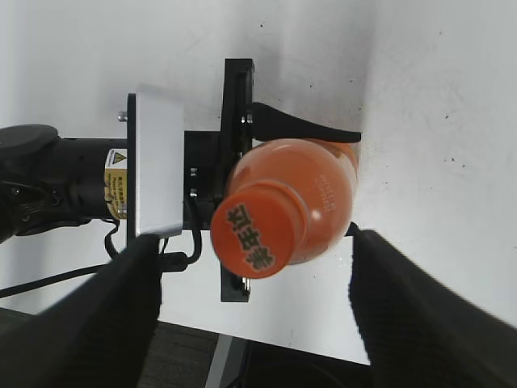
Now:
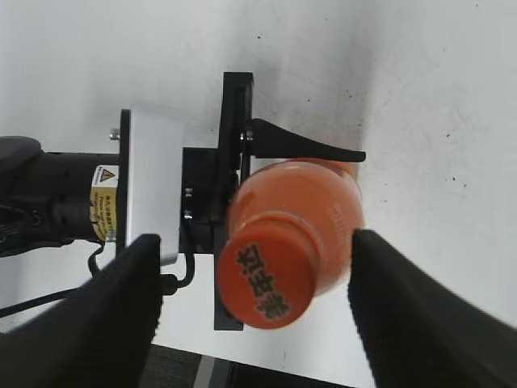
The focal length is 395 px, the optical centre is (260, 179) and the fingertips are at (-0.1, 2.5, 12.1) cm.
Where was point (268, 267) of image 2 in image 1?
[254, 224]
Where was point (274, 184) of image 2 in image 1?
[266, 157]
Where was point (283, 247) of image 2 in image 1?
[267, 207]
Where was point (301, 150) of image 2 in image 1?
[299, 131]
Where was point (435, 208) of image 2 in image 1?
[434, 189]
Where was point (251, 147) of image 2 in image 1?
[251, 129]
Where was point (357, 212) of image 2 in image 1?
[344, 183]
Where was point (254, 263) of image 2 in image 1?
[242, 220]
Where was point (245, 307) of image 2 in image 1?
[235, 260]
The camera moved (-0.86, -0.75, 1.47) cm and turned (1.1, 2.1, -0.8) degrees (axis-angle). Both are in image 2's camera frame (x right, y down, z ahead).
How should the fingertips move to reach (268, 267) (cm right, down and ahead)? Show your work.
In image 1: (254, 224)
Lens distortion: small
Without the rotation = (254, 224) rotated by (-1.1, -2.1, 0.8) degrees = (239, 232)
Shift in y = 232 - 267 = -35 px
Pixels from centre = 232 - 179 = 53 px
Depth = (focal length * move down - pixels from centre * move ahead) / shift = (395 * (-0.75) - 53 * 1.47) / (-35) = (-296.25 - 77.91) / (-35) = -374.16 / (-35) = 10.7 cm
Right of the camera = (x - centre x) * depth / focal length = (268 - 260) * 10.7 / 395 = 0.2 cm
Down from the camera = (y - centre y) * depth / focal length = (267 - 179) * 10.7 / 395 = 2.4 cm
From the fingertips = (right, down, depth) - fingertips = (0.2, 2.4, 10.7) - (-0.1, 2.5, 12.1) = (0.3, -0.1, -1.4) cm
Between the fingers? yes
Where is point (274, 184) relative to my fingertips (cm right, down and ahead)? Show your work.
In image 1: (266, 157)
Lens distortion: small
Without the rotation = (266, 157) rotated by (-1.1, -2.1, 0.8) degrees = (252, 165)
Shift in x = 252 - 274 = -22 px
Pixels from centre = 252 - 260 = -8 px
Depth = (focal length * move right - pixels from centre * move ahead) / shift = (395 * (-0.86) - (-8) * 1.47) / (-22) = (-339.7 - (-11.76)) / (-22) = -327.94 / (-22) = 14.9 cm
Right of the camera = (x - centre x) * depth / focal length = (274 - 260) * 14.9 / 395 = 0.5 cm
Down from the camera = (y - centre y) * depth / focal length = (184 - 179) * 14.9 / 395 = 0.2 cm
From the fingertips = (right, down, depth) - fingertips = (0.5, 0.2, 14.9) - (-0.1, 2.5, 12.1) = (0.6, -2.3, 2.8) cm
Between the fingers? no
